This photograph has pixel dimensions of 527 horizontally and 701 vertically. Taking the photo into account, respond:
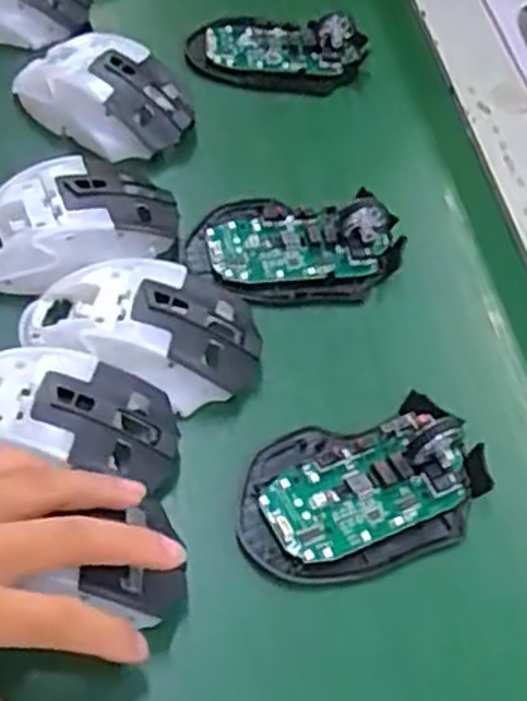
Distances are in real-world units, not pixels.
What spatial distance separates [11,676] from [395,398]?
0.692 ft

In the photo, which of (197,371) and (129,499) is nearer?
(129,499)

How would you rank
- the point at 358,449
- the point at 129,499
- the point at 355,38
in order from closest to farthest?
1. the point at 129,499
2. the point at 358,449
3. the point at 355,38

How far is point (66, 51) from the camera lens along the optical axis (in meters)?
0.501

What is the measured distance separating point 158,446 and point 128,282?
0.083 meters

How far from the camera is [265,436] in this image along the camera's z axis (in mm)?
393

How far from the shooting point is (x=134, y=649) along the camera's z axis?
0.299 metres

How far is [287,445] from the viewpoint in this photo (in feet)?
1.283

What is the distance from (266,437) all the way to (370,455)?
0.048 metres

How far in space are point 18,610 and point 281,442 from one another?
0.510 feet

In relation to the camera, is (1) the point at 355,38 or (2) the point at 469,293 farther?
(1) the point at 355,38

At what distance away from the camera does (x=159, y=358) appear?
38.3cm

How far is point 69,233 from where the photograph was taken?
42.1cm

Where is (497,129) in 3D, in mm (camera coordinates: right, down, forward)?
(144, -135, 554)

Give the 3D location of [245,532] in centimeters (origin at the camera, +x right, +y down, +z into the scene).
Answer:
(-0.8, 7.9, 36.4)

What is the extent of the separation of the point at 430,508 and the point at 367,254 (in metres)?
0.148

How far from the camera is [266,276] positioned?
17.60 inches

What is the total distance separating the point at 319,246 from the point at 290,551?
0.174 m

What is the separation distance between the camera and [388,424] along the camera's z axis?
394mm

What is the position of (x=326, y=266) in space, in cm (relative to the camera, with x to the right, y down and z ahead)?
(3.2, -4.3, 45.5)

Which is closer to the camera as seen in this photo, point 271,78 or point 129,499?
point 129,499

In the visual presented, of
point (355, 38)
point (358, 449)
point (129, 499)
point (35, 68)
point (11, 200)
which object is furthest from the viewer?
point (355, 38)

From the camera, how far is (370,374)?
1.356 ft
